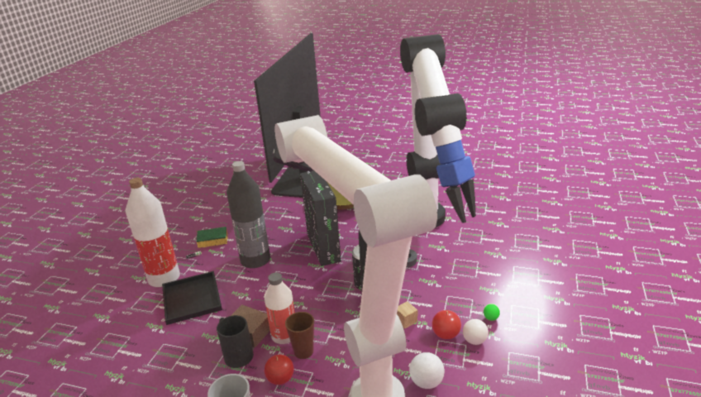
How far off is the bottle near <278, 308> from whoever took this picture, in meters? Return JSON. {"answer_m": 1.23}
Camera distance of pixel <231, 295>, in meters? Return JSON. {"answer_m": 1.44}
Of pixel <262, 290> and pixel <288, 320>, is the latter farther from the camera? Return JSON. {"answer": false}
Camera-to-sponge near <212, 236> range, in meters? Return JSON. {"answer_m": 1.64}
